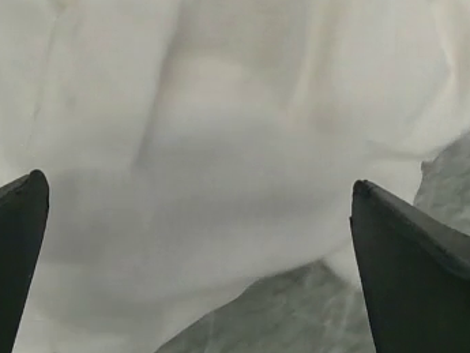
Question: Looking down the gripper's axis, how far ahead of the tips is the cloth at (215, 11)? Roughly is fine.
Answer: 9 centimetres

